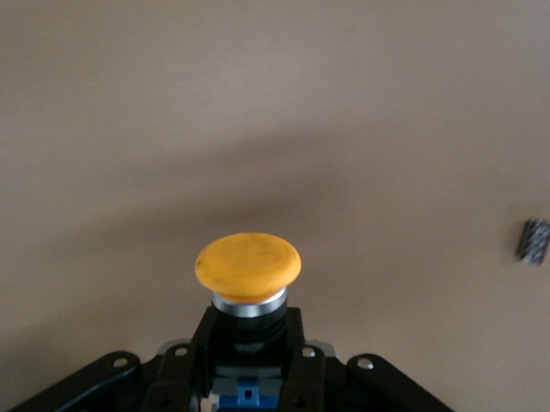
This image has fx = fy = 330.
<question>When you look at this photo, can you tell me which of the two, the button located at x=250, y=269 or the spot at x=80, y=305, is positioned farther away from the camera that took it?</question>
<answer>spot at x=80, y=305</answer>
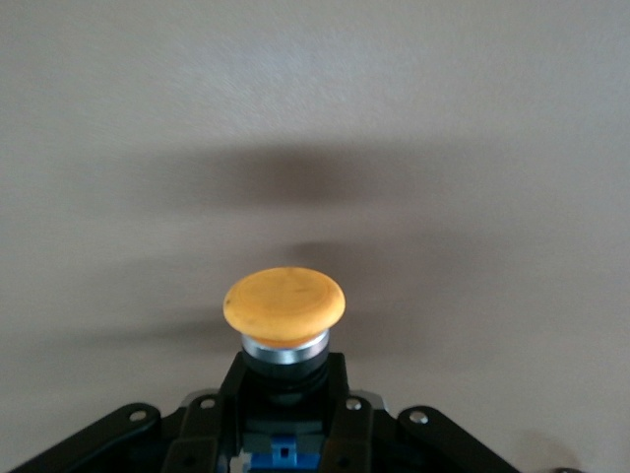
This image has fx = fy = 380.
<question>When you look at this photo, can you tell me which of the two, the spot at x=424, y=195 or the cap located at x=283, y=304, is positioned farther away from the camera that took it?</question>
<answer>spot at x=424, y=195</answer>
